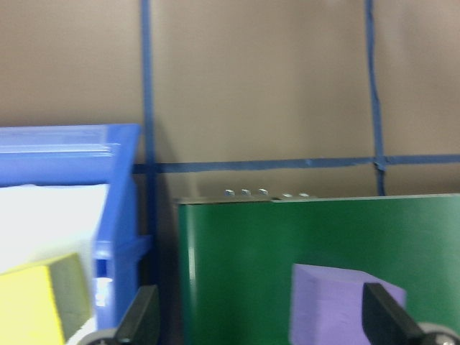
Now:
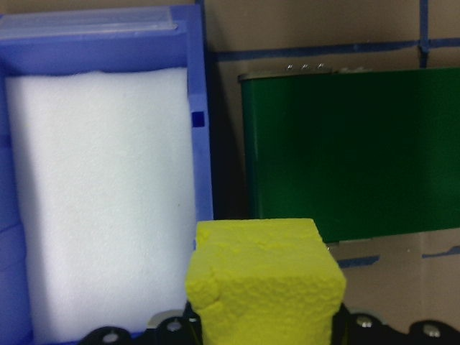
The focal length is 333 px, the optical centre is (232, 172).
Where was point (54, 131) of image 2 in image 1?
out of view
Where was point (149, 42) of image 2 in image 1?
[80, 161]
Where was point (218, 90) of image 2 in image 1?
[163, 203]
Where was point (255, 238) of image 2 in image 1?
out of view
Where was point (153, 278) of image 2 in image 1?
out of view
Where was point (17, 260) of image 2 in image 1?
out of view
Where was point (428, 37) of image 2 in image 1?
[384, 154]
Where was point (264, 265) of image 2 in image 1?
out of view
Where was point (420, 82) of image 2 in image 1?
[369, 210]
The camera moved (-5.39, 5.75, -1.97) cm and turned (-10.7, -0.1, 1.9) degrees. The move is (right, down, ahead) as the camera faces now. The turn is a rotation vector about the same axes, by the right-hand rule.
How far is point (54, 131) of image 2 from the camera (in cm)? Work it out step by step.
In image 1: out of view, so can't triangulate
Estimated depth: about 32.8 cm
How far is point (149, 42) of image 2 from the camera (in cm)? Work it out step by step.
In image 1: (80, 161)
Lens distortion: small
Corrected for the turn = (80, 161) rotated by (10.7, 0.1, -1.9) degrees = (76, 103)
Disparity in x = 76 - 149 = -73 px
Pixels from centre = 76 - 232 = -156 px
Depth = (focal length * move right - pixels from centre * move ahead) / disparity = (333 * (-5.39) - (-156) * (-1.97)) / (-73) = (-1794.87 - 307.32) / (-73) = -2102.19 / (-73) = 28.8 cm
